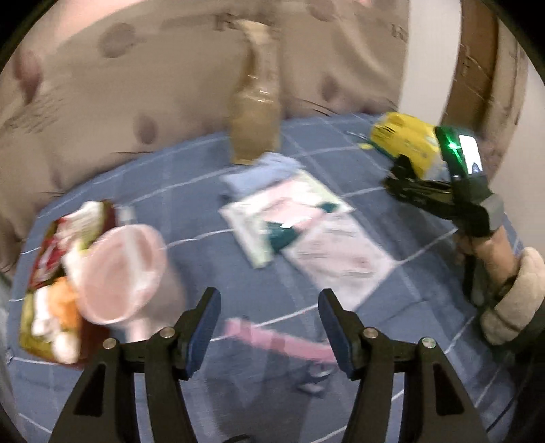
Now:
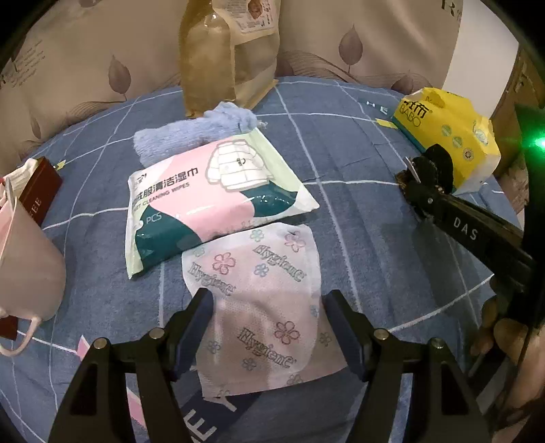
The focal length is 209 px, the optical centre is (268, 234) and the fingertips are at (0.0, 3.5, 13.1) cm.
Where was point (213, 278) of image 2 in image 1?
[314, 253]
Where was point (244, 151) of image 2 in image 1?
[309, 185]
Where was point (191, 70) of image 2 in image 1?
[241, 130]
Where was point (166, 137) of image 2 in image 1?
[254, 180]
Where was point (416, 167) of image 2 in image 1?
[393, 172]
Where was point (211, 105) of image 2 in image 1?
[256, 154]
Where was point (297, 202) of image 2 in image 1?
[341, 208]
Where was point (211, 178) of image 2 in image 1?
[296, 201]
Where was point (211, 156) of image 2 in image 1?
[291, 189]
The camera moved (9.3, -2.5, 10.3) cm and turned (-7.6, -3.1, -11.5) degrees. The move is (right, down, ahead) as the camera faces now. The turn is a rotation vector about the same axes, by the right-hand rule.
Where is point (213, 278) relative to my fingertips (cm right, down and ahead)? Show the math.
Same point in image 1: (314, 253)
Lens distortion: small
With the camera's turn undone = (314, 253) rotated by (7.6, 3.1, 11.5) degrees = (324, 235)
Shift in x = 324 - 213 = 111 px
Pixels from centre = 324 - 268 = 56 px
Depth = (focal length * move right - pixels from centre * move ahead) / shift = (209 * 9.3 - 56 * 10.3) / 111 = (1943.7 - 576.8) / 111 = 1366.9 / 111 = 12.3 cm
Right of the camera: about -3.4 cm
Down from the camera: about 2.7 cm
From the fingertips = (right, down, depth) - fingertips = (-3.4, 2.7, 12.3) - (0.0, 3.5, 13.1) = (-3.4, -0.8, -0.8) cm
Is that point where the fingertips would close? maybe
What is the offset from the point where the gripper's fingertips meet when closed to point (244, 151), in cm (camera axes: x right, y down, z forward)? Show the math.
Same point in image 1: (309, 185)
Lens distortion: small
With the camera's turn undone = (309, 185) rotated by (7.6, 3.1, 11.5) degrees = (335, 165)
Shift in x = 335 - 244 = 91 px
Pixels from centre = 335 - 268 = 67 px
Depth = (focal length * move right - pixels from centre * move ahead) / shift = (209 * 9.3 - 67 * 10.3) / 91 = (1943.7 - 690.1) / 91 = 1253.6 / 91 = 13.8 cm
Right of the camera: about -1.7 cm
Down from the camera: about -5.8 cm
From the fingertips = (right, down, depth) - fingertips = (-1.7, -5.8, 13.8) - (0.0, 3.5, 13.1) = (-1.7, -9.3, 0.7) cm
Is that point where the fingertips would close? no
